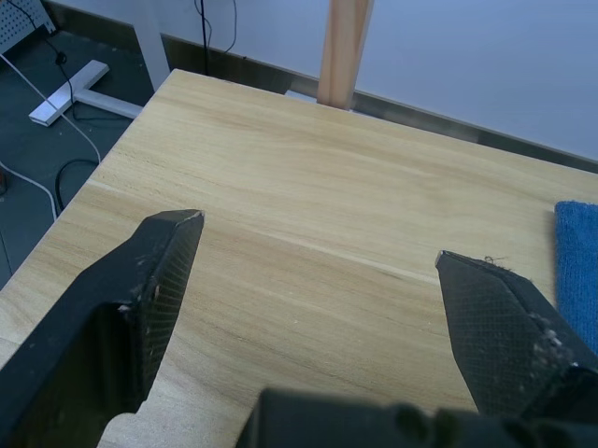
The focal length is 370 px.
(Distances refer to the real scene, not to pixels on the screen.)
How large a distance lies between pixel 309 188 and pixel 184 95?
135mm

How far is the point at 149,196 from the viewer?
0.223 meters

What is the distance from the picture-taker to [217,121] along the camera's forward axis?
25.6 cm

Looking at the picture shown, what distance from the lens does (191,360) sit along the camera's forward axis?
0.165 meters

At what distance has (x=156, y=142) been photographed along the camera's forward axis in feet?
0.822

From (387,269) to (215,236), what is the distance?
0.308 feet

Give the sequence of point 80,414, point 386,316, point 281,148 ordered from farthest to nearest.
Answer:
1. point 281,148
2. point 386,316
3. point 80,414

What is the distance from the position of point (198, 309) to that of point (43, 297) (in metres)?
0.082

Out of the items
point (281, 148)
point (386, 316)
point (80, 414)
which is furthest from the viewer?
point (281, 148)

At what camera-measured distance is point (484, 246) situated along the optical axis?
18.4cm

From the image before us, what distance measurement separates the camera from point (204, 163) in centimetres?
23.5

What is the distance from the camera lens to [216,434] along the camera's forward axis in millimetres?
146

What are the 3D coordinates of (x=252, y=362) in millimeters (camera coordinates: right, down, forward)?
(-21, 62, 161)

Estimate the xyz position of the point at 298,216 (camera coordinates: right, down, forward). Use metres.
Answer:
(-0.001, -0.004, 0.204)

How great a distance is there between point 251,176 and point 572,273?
0.580ft

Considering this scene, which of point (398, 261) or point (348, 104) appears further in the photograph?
point (348, 104)

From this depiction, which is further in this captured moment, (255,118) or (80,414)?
(255,118)

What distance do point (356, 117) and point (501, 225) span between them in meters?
0.112

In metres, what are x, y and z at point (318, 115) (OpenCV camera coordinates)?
(0.013, -0.073, 0.248)

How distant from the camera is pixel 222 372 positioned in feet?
0.525

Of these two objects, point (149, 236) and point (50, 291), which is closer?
point (149, 236)

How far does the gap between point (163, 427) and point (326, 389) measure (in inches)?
2.73

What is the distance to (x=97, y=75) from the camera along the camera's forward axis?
1400 millimetres
